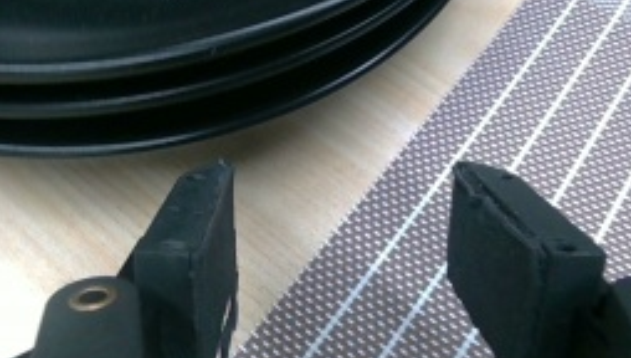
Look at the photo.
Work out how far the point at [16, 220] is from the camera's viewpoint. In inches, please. Estimated at 5.0 in.
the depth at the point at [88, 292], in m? About 0.067 m from the camera.
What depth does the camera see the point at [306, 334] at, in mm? Estimated at 118 mm.
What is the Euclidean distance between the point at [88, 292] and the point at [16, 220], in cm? About 7.3 cm apart.
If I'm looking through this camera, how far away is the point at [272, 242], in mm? 127 mm or so.
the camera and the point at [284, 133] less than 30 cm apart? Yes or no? yes
